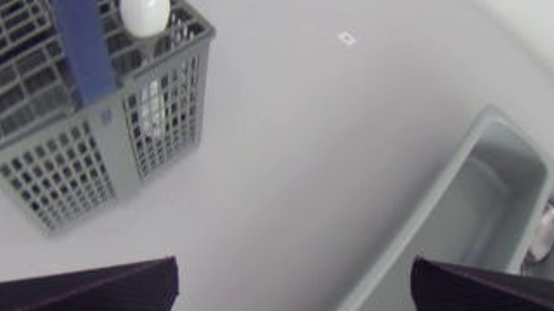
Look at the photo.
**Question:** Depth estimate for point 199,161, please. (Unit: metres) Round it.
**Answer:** I'd say 0.30 m.

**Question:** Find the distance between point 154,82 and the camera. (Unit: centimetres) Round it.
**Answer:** Depth: 20 cm.

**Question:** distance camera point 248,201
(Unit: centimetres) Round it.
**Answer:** About 29 cm.

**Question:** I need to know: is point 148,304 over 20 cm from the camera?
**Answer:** No

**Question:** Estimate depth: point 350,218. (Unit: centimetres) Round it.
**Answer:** Somewhere near 30 cm.

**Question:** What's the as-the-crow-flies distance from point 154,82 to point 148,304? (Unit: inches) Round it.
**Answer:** I'd say 5 in.

